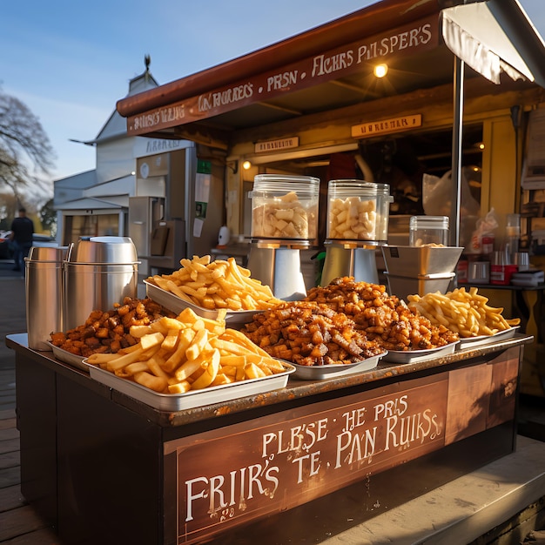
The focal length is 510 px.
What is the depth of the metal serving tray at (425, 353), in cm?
223.6
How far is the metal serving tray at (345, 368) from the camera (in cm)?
192.4
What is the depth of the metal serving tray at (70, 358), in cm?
197.5
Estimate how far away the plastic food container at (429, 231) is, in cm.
358.2
